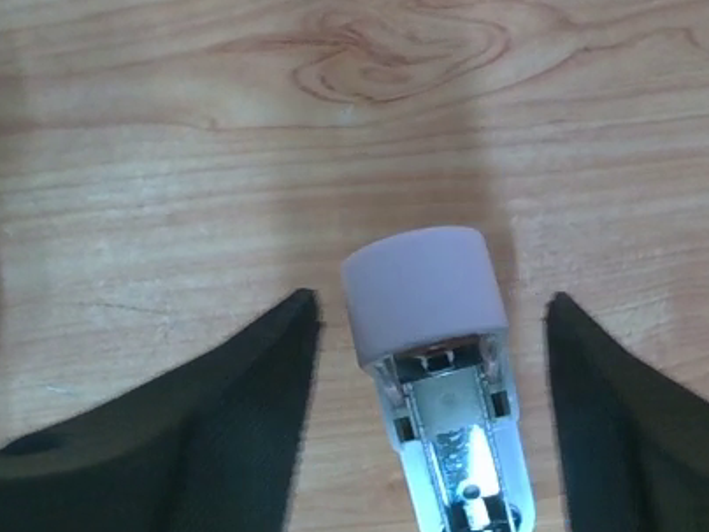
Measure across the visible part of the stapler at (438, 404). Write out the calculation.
Actual span ~ 2.7 cm
Endpoints: (385, 416), (514, 389)
Span in the image = sqrt((514 - 385)**2 + (416 - 389)**2) = 132 px
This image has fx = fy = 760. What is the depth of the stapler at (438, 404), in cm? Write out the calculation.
Depth = focal length * actual span / span in the image = 760 * 2.7 / 132 = 15.5 cm
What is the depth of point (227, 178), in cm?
16.1
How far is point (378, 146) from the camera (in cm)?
16.4
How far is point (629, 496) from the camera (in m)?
0.072
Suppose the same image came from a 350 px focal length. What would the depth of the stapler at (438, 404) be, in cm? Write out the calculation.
Depth = focal length * actual span / span in the image = 350 * 2.7 / 132 = 7.2 cm
